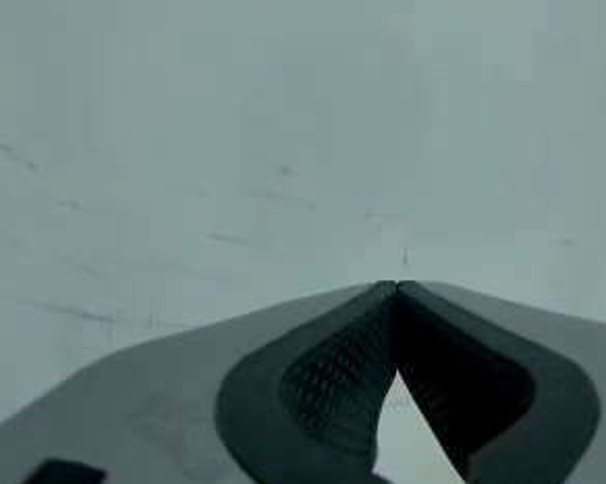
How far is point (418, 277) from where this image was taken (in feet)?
1.47

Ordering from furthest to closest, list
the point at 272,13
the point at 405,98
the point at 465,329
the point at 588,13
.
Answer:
the point at 588,13
the point at 405,98
the point at 272,13
the point at 465,329

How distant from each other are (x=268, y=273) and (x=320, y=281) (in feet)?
0.21

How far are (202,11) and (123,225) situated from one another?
9.25 inches

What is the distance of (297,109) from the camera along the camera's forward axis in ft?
1.09

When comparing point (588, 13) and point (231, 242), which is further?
point (588, 13)

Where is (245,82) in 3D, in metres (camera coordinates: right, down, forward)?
(-0.068, -0.165, 0.310)

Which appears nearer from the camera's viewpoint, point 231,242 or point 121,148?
point 121,148

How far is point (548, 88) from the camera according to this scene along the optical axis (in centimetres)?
43.7

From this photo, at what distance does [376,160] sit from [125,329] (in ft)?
1.15

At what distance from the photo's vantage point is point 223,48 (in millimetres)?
293

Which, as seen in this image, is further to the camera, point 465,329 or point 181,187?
point 181,187

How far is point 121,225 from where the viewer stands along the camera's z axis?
0.32 metres

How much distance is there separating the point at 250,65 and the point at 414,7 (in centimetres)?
24.6

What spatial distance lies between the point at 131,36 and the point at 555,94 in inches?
28.23

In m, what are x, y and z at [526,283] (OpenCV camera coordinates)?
(0.429, 0.111, 0.544)

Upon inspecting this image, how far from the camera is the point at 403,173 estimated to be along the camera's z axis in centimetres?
39.4

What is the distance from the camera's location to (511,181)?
1.517 ft

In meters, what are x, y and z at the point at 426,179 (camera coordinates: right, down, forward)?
(0.170, -0.081, 0.408)

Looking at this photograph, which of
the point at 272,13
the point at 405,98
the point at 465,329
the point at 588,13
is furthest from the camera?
the point at 588,13

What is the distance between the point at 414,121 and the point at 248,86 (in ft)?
0.72

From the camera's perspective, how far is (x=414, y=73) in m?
0.35

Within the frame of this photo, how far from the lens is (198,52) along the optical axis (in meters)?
0.29
